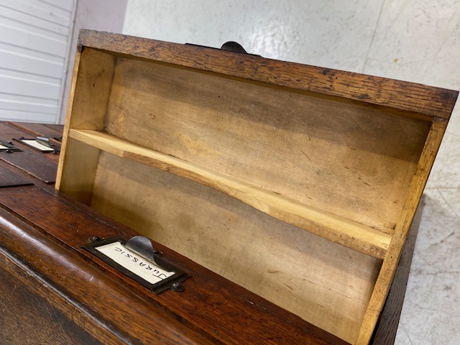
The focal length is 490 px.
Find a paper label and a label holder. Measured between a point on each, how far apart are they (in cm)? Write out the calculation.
Paper label: pixel (134, 262), depth ~ 37.4 cm
Label holder: pixel (144, 256), depth ~ 38.0 cm
Difference in the image plane ~ 0.8 cm
Depth difference = 38.0 - 37.4 = 0.6 cm
Total distance = sqrt(difference in the image plane**2 + depth difference**2) = sqrt(0.8**2 + 0.6**2) = 1.0 cm
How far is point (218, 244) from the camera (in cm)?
44.6
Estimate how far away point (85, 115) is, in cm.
45.6
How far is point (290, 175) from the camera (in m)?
0.403
